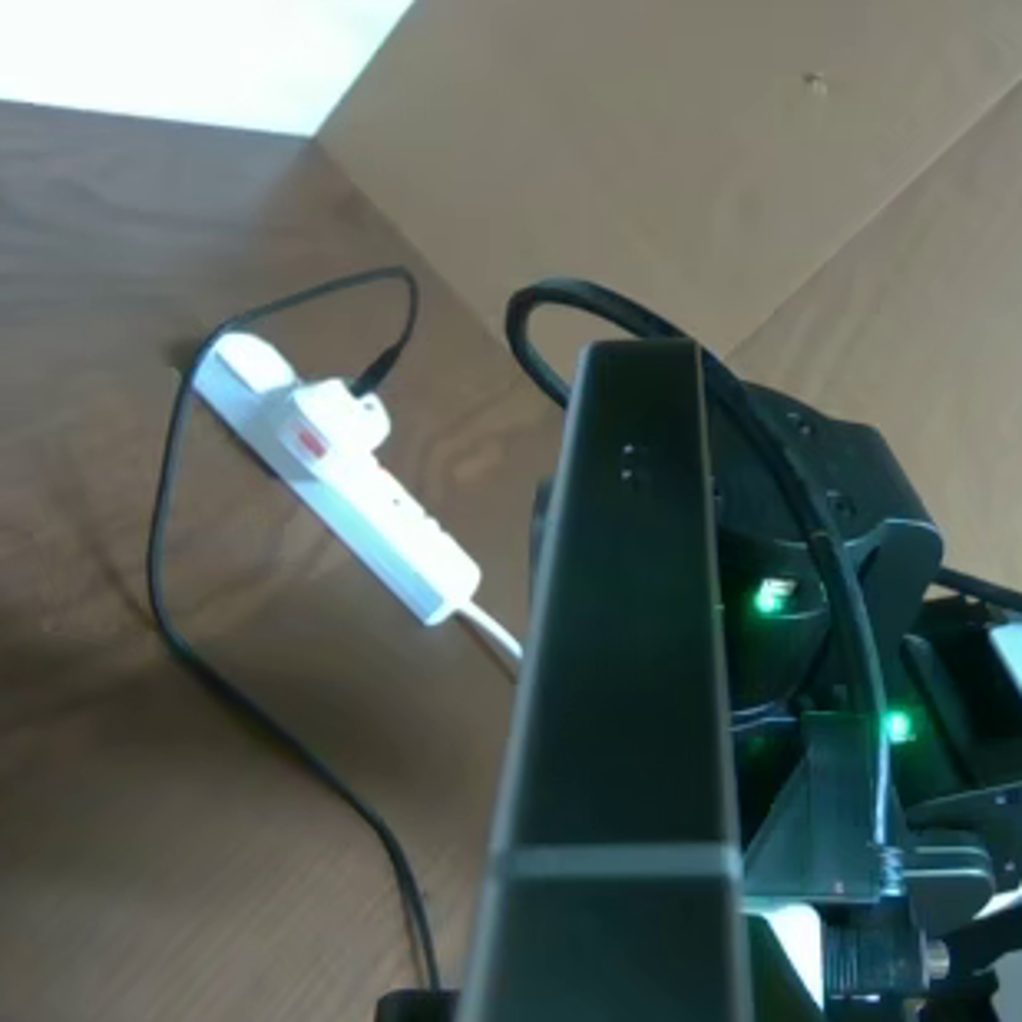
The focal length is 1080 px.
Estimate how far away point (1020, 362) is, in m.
0.919
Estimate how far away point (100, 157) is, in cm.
68.8
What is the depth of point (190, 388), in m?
0.602
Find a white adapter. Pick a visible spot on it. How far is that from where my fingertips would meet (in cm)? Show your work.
Where the fingertips would meet: pixel (665, 974), depth ≈ 9.5 cm
White adapter: pixel (312, 425), depth ≈ 58.5 cm
Ahead = object depth - fingertip depth = 58.5 - 9.5 = 49.0 cm
Right of the fingertips ≈ -19.7 cm
Down from the fingertips ≈ -12.6 cm
Total distance = sqrt(ahead^2 + right^2 + down^2) = sqrt(49.0^2 + (-19.7)^2 + (-12.6)^2) = 54.3 cm
